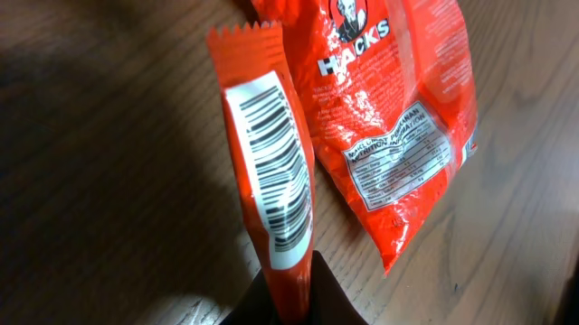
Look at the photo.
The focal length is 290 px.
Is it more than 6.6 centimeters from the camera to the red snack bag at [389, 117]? yep
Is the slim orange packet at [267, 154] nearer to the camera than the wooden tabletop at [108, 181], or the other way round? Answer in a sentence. When the wooden tabletop at [108, 181] and the slim orange packet at [267, 154] are compared by distance to the camera, the closer is the slim orange packet.
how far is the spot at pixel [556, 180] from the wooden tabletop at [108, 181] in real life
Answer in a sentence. The Euclidean distance from the wooden tabletop at [108, 181] to the spot at pixel [556, 180] measures 35.9 centimeters.
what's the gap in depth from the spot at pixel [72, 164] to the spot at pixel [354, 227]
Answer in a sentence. Compared with the spot at pixel [72, 164], the spot at pixel [354, 227] is farther from the lens by 5.5 centimeters.
